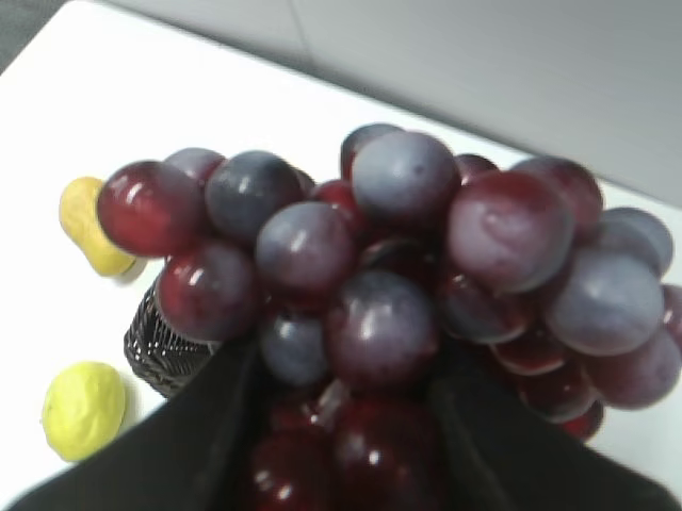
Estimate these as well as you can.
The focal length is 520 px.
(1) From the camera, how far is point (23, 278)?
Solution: 55.0 cm
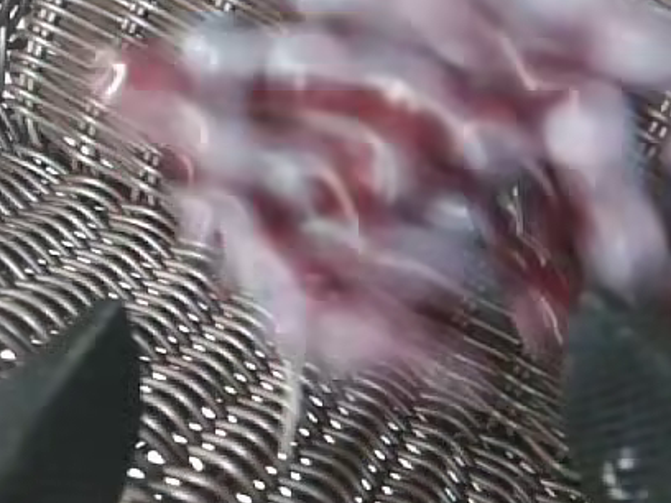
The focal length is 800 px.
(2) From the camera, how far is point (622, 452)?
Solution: 10.1 cm
